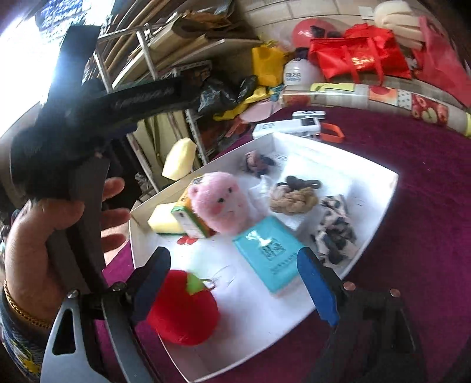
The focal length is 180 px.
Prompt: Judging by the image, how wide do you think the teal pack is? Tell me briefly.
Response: Close to 0.048 metres.

